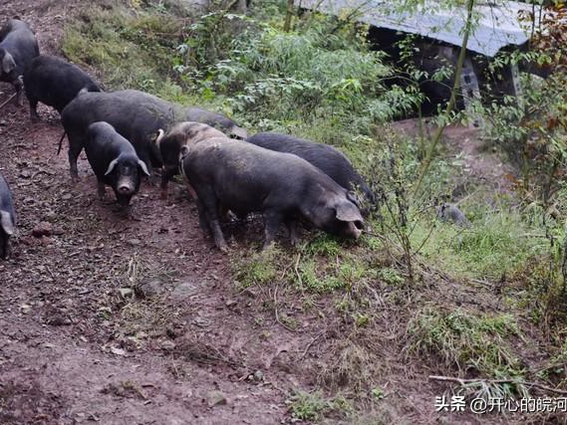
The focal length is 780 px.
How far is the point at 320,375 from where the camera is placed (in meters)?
5.22

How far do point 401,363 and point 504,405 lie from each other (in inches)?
29.4

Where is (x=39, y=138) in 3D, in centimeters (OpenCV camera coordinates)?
(-292, -88, 932)

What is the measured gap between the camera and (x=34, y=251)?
6.83 metres

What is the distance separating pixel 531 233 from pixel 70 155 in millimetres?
4713

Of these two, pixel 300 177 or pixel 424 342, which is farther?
pixel 300 177

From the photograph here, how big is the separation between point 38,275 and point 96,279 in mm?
488

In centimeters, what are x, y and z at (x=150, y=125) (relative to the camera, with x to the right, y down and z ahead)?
(-139, -91, 817)

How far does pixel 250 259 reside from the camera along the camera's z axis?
20.7 ft

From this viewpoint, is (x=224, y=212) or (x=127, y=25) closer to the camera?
(x=224, y=212)

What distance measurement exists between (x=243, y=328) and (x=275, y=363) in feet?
1.51

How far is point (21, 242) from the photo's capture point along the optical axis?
6.96m

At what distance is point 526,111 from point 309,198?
4.48 metres

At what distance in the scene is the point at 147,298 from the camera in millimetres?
6138

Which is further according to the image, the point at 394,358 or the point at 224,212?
the point at 224,212

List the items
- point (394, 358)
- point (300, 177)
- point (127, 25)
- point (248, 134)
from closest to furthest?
point (394, 358) → point (300, 177) → point (248, 134) → point (127, 25)

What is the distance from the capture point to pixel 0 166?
28.0 feet

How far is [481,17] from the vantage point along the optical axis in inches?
341

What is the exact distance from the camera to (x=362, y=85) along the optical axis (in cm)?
1020

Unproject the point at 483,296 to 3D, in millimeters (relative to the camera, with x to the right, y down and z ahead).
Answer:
(1555, 650, 5997)

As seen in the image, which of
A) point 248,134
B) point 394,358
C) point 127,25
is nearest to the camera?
point 394,358

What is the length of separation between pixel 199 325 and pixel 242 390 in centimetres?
80

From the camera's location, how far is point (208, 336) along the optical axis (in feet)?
18.5
